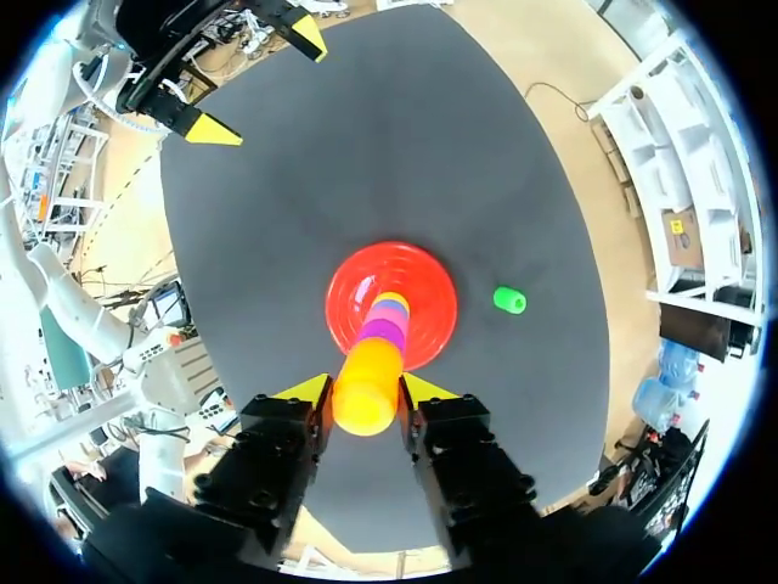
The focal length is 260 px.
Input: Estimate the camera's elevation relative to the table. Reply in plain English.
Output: It's 0.333 metres up.
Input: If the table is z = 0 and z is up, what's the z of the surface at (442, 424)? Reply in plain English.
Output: It's 0.258 metres up.
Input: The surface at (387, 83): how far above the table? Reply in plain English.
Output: It's 0.000 metres up.
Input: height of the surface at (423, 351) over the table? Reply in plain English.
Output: Its height is 0.022 metres.
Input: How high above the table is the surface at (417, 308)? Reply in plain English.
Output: Its height is 0.023 metres.
